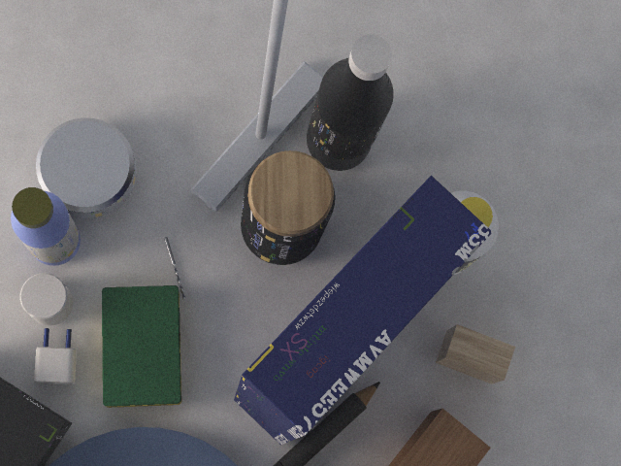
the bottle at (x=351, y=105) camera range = 94.8 cm
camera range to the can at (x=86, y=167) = 105.4 cm
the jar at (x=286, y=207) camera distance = 95.7 cm
